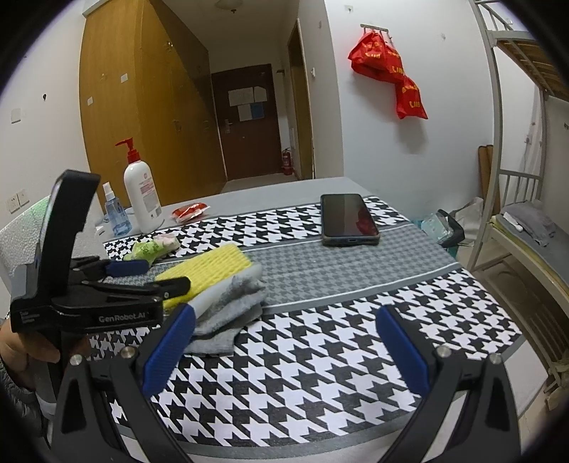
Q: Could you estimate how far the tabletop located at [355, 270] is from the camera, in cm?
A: ~22.8 centimetres
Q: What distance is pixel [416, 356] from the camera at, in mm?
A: ~65 millimetres
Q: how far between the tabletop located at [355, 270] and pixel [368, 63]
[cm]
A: ~124.4 centimetres
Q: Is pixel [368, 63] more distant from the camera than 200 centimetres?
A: no
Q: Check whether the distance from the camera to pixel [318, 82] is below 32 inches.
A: no
